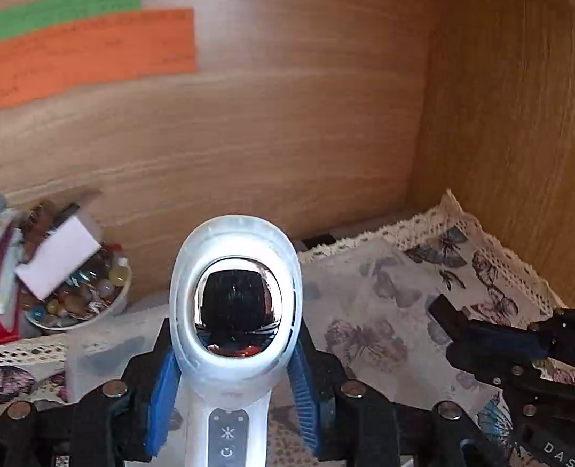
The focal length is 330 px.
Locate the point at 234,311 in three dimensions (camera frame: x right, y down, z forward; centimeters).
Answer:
(-1.6, 2.4, 9.8)

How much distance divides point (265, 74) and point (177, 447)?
0.33 metres

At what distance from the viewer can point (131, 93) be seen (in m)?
0.24

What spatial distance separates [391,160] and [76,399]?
0.46 m

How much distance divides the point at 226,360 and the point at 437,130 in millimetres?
433

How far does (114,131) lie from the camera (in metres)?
0.25

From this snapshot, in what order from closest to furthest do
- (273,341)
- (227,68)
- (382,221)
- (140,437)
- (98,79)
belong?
(140,437), (273,341), (98,79), (227,68), (382,221)

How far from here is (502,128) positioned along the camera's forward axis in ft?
1.04

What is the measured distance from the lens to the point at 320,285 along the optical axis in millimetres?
330

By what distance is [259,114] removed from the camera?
31.8 cm

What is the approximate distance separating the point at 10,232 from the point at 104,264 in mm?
92

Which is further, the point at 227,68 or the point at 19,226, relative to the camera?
the point at 227,68

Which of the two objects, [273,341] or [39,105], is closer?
[273,341]

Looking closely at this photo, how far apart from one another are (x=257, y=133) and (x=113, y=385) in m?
0.30

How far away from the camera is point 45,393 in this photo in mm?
179

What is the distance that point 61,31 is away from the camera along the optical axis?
0.595ft

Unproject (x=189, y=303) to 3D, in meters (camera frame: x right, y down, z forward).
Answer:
(-0.030, 0.022, 0.096)

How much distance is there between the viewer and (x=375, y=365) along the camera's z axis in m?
0.25

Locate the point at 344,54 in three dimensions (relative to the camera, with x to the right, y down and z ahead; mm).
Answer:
(71, -200, 328)

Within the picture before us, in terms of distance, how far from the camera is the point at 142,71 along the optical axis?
0.24 metres

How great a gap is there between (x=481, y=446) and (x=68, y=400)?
256mm

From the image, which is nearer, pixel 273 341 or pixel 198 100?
pixel 273 341

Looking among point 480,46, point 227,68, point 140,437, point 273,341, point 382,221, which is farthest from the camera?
point 382,221
